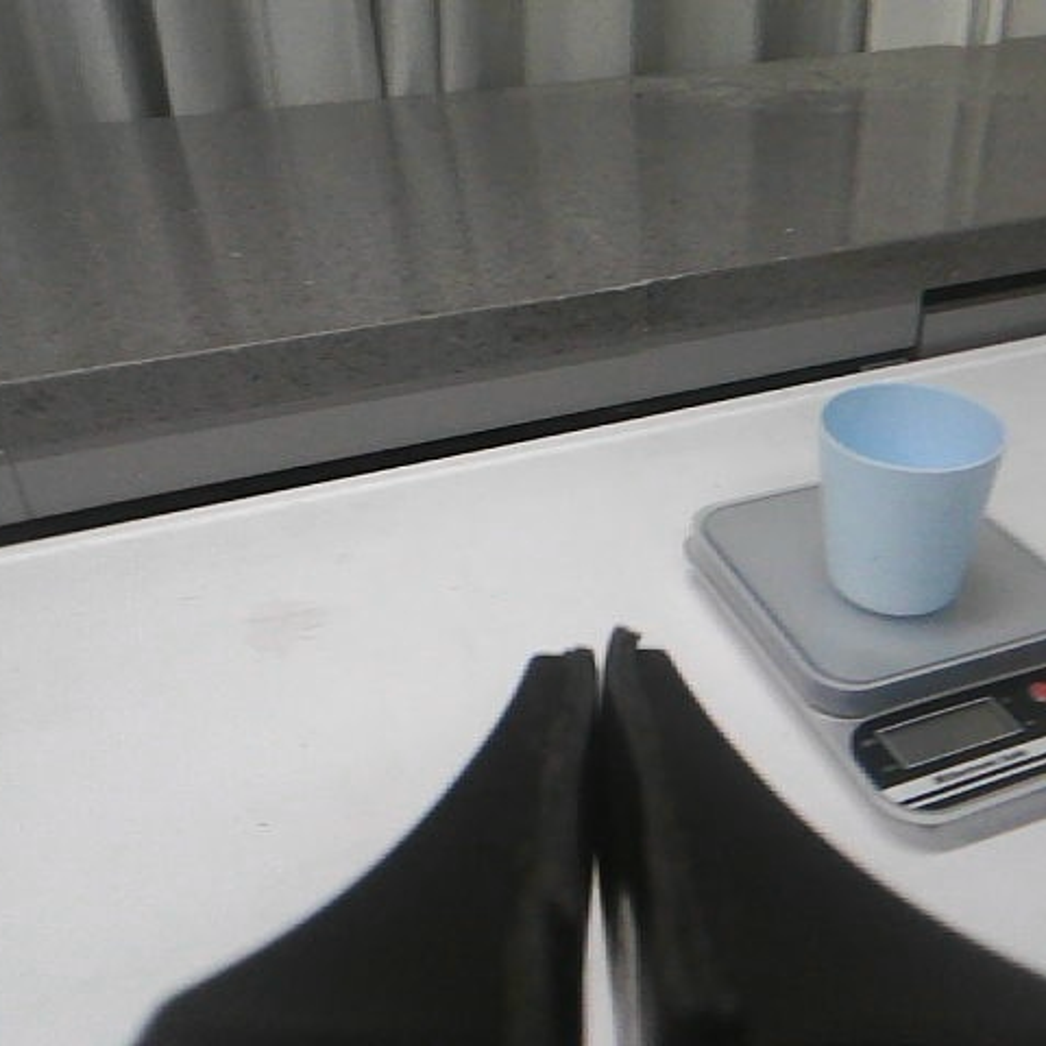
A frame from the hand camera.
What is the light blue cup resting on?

The light blue cup is resting on a grey digital scale.

From end to end, how long is the cup @ x=905, y=497? Measure in inches.

4.0

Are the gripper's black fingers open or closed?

The gripper's black fingers are closed, with their tips together.

In the real world, how wide is the cup @ x=905, y=497? Measure in inches.

2.6

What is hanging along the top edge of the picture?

A grey curtain with vertical folds is hanging there.

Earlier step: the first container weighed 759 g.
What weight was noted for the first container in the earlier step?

The first container weighed 759 g.

